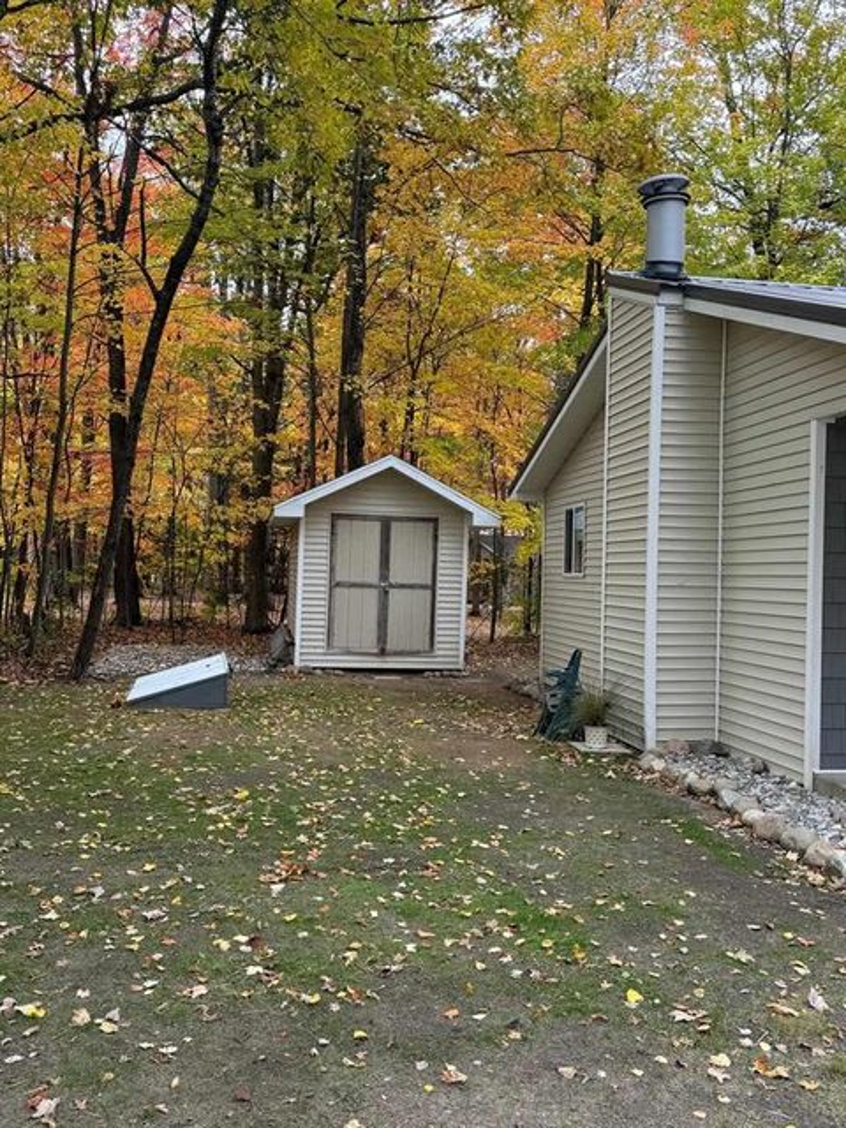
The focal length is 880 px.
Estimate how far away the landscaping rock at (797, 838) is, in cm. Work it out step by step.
Edge pixels: (784, 831), (811, 844)
Actual size ≈ 16.7 cm
Size in pixels = √((811 - 784)² + (844 - 831)²) = 30 px
Depth = focal length × actual size / size in pixels = 880 × 16.7 / 30 = 489.9 cm
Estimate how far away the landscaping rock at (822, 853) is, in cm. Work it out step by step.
Edge pixels: (802, 856), (845, 856)
Actual size ≈ 22.3 cm
Size in pixels = 845 - 802 = 43 px
Depth = focal length × actual size / size in pixels = 880 × 22.3 / 43 = 456.4 cm
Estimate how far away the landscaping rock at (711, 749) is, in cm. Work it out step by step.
Edge pixels: (688, 747), (728, 749)
Actual size ≈ 31.6 cm
Size in pixels = √((728 - 688)² + (749 - 747)²) = 40 px
Depth = focal length × actual size / size in pixels = 880 × 31.6 / 40 = 695.2 cm
